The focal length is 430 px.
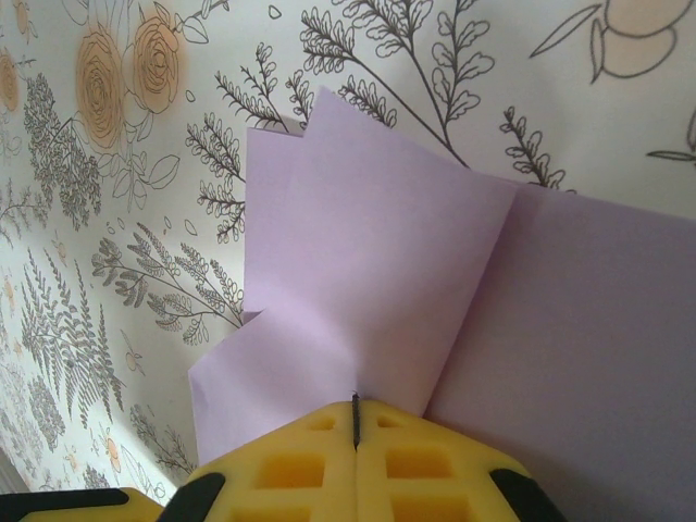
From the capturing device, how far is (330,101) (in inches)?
3.35

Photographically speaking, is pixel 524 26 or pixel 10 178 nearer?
pixel 524 26

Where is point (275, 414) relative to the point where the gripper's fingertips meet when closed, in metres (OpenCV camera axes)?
(-0.021, 0.004, 0.017)

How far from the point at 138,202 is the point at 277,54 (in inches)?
3.20

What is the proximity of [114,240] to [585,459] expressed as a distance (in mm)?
165

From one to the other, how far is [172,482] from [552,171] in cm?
17.9

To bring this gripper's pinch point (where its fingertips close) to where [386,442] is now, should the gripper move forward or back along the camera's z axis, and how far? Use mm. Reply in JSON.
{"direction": "back", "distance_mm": 22}

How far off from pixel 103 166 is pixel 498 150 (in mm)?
148

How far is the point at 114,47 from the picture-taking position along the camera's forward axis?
137 millimetres

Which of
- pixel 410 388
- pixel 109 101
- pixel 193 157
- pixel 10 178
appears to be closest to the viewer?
pixel 410 388

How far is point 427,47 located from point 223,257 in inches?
3.01

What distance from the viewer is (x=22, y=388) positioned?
314 millimetres

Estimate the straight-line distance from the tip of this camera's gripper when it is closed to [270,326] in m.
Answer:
0.033

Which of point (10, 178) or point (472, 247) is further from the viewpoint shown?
point (10, 178)

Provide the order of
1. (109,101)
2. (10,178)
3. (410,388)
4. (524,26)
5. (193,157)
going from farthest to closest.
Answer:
(10,178), (109,101), (193,157), (410,388), (524,26)

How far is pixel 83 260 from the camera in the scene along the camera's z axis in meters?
0.188

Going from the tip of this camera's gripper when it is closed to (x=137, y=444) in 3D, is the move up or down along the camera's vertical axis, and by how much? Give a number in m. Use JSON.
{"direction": "down", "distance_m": 0.046}

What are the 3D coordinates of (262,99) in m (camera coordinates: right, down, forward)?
(-0.021, -0.037, 0.098)

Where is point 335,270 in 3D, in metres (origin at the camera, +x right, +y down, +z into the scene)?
(-0.003, 0.002, 0.090)

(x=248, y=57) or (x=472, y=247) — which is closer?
(x=472, y=247)

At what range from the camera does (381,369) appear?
87mm

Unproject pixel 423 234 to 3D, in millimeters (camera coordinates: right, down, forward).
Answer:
(13, -5, 76)

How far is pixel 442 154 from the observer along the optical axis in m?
0.073

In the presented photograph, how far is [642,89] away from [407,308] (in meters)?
0.049

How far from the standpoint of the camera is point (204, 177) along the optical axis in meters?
0.117

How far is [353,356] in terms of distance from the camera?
0.300ft

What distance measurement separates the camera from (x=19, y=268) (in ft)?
0.852
